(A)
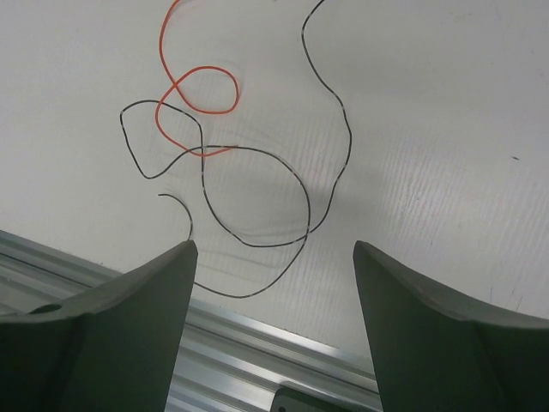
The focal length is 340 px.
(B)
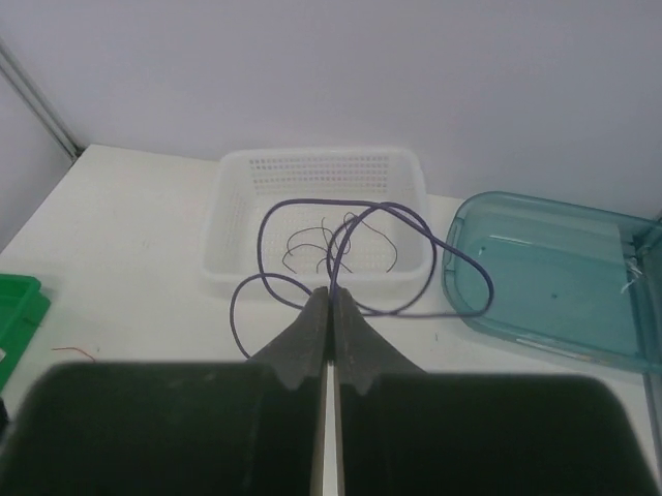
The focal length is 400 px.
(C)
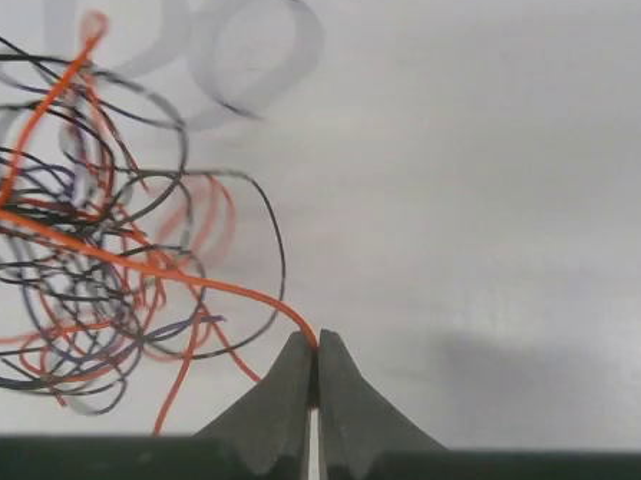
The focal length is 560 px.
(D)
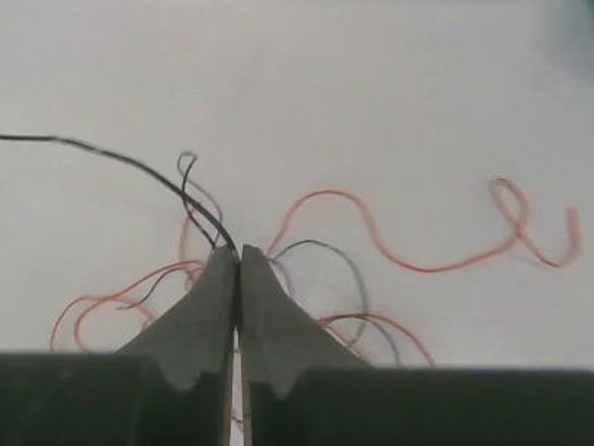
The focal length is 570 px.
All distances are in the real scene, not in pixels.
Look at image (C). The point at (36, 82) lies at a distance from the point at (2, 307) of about 15.3cm.
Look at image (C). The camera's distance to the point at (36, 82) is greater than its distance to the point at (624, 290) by 15.9cm.
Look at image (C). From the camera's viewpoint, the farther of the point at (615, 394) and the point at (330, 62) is the point at (330, 62).
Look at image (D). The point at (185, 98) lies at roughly 47.5cm from the camera.
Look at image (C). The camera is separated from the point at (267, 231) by 29.3cm.
